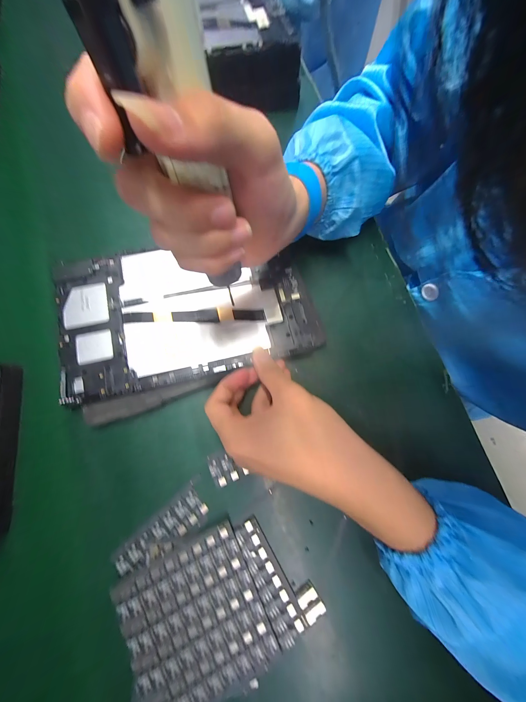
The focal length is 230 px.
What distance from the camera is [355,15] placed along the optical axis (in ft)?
1.574

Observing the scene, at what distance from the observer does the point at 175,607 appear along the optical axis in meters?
0.186

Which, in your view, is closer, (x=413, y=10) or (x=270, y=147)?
(x=270, y=147)

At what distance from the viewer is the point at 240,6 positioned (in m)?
0.290

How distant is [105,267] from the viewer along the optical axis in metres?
0.241

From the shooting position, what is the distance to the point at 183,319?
23.6cm

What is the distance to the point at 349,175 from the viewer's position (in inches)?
7.97

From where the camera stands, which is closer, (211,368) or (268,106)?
(211,368)

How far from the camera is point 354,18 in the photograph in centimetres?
48.5

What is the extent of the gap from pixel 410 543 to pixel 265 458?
4.05 inches

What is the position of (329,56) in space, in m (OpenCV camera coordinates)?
(0.155, -0.689, 0.532)

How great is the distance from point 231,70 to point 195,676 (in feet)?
1.958

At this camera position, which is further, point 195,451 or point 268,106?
point 268,106

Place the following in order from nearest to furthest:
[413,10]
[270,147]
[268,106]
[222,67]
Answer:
[270,147]
[413,10]
[222,67]
[268,106]

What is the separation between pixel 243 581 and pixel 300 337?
0.221 meters

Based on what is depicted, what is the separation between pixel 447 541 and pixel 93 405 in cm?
28.8

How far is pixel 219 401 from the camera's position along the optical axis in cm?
19.6

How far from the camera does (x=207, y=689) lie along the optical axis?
0.581ft

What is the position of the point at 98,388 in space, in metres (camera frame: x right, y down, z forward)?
(-0.153, 0.035, 0.212)

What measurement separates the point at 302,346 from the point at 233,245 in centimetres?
12.9

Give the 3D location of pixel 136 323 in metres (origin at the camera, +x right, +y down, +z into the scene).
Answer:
(-0.128, -0.028, 0.230)

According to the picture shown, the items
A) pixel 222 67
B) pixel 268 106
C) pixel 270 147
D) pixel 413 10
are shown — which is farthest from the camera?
pixel 268 106

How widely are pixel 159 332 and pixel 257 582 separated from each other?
0.244 metres
